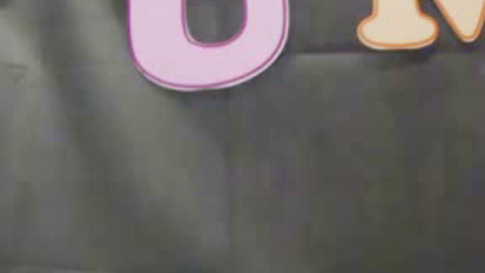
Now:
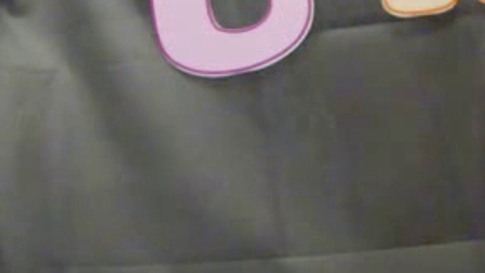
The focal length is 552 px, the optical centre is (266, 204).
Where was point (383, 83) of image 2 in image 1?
[349, 113]
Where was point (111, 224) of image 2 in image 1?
[62, 229]
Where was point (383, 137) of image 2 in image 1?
[342, 168]
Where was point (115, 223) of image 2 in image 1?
[65, 228]
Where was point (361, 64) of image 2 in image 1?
[330, 92]
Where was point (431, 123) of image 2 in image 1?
[394, 159]
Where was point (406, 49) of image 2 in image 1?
[378, 82]
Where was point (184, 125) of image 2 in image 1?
[146, 135]
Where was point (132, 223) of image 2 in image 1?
[82, 229]
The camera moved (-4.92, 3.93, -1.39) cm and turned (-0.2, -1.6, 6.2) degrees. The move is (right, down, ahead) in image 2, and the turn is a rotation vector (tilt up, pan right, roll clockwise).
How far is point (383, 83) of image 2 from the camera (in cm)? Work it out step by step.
In image 1: (349, 113)
Lens distortion: too large to triangulate
Estimated depth ~ 79.5 cm
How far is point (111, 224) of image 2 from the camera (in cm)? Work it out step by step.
In image 1: (62, 229)
Lens distortion: too large to triangulate
Estimated depth ~ 88.3 cm
